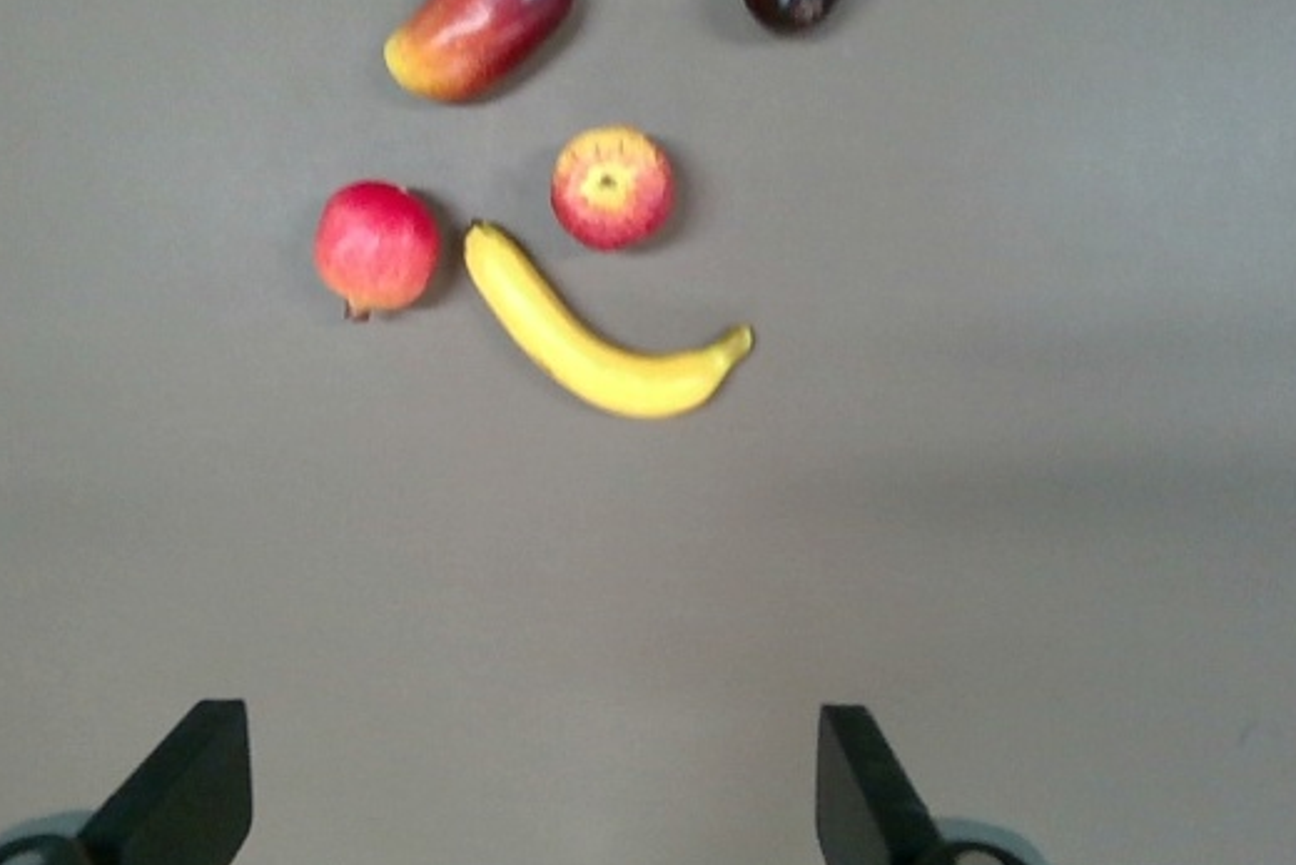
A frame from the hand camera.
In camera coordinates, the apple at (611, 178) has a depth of 56 centimeters.
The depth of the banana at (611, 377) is 60 centimeters.
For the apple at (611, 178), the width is 7 centimeters.
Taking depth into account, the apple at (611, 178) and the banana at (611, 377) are 12 centimeters apart.
